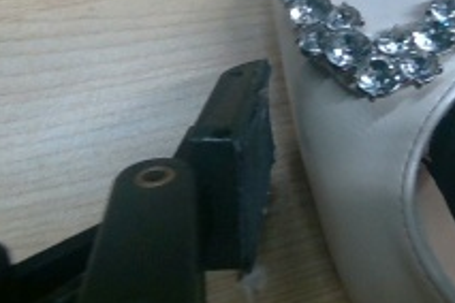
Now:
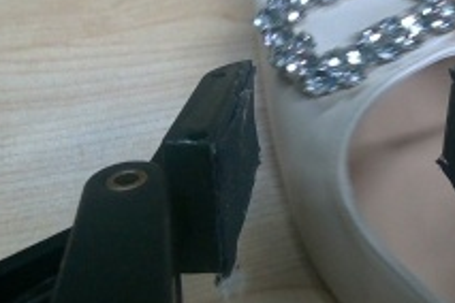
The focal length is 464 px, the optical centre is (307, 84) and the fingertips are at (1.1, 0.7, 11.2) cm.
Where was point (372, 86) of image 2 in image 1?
[451, 79]
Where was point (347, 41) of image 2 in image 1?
[408, 17]
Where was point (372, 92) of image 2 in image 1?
[452, 88]
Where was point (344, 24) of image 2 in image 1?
out of view
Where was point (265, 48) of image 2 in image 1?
[291, 25]
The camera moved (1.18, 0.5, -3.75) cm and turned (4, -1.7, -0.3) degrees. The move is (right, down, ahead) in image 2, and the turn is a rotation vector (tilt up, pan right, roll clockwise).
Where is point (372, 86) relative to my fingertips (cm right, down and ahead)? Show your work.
In image 1: (451, 79)
Lens distortion: small
Without the rotation = (451, 79) rotated by (-4, 1.7, 0.3) degrees = (466, 112)
Parallax in x = 466 - 372 = 94 px
Pixels from centre = 466 - 307 = 159 px
Depth = (focal length * move right - pixels from centre * move ahead) / parallax = (464 * 1.18 - 159 * (-3.75)) / 94 = (547.52 - (-596.25)) / 94 = 1143.77 / 94 = 12.2 cm
Right of the camera = (x - centre x) * depth / focal length = (372 - 307) * 12.2 / 464 = 1.7 cm
Down from the camera = (y - centre y) * depth / focal length = (86 - 84) * 12.2 / 464 = 0.1 cm
From the fingertips = (right, down, depth) - fingertips = (1.7, 0.1, 12.2) - (1.1, 0.7, 11.2) = (0.6, -0.6, 1.0) cm
Would closing now pinch that exact spot? maybe
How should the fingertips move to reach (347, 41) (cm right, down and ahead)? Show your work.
In image 1: (408, 17)
Lens distortion: small
Without the rotation = (408, 17) rotated by (-4, 1.7, 0.3) degrees = (422, 50)
Parallax in x = 422 - 347 = 75 px
Pixels from centre = 422 - 307 = 115 px
Depth = (focal length * move right - pixels from centre * move ahead) / parallax = (464 * 1.18 - 115 * (-3.75)) / 75 = (547.52 - (-431.25)) / 75 = 978.77 / 75 = 13.1 cm
Right of the camera = (x - centre x) * depth / focal length = (347 - 307) * 13.1 / 464 = 1.1 cm
Down from the camera = (y - centre y) * depth / focal length = (41 - 84) * 13.1 / 464 = -1.2 cm
From the fingertips = (right, down, depth) - fingertips = (1.1, -1.2, 13.1) - (1.1, 0.7, 11.2) = (0.0, -1.9, 1.9) cm
Would closing now pinch that exact spot? no
